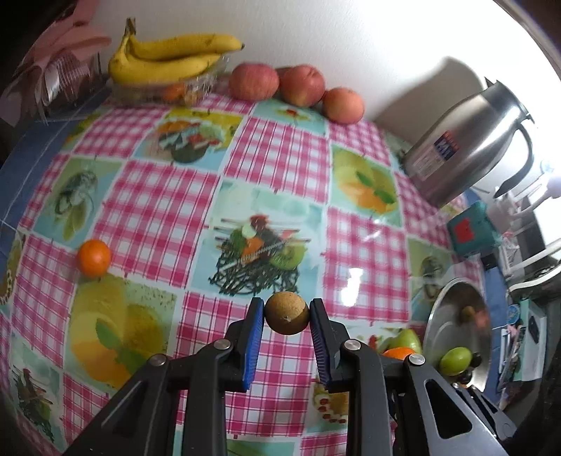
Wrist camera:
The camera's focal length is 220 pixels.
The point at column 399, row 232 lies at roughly 262mm from the camera.
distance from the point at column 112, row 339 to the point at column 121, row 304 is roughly 34mm
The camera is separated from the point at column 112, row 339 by 132mm.
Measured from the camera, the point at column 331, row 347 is 77mm away.
